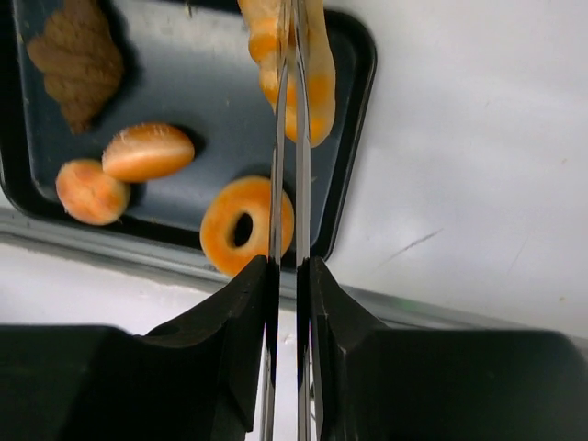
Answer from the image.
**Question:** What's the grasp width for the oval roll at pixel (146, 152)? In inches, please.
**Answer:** 1.9

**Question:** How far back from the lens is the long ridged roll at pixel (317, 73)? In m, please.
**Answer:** 0.202

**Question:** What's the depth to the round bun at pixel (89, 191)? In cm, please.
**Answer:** 33.8

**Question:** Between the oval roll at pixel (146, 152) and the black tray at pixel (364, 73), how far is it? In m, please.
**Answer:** 0.194

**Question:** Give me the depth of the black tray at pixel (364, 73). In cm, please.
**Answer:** 29.7

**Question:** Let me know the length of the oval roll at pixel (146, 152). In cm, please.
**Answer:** 7.9

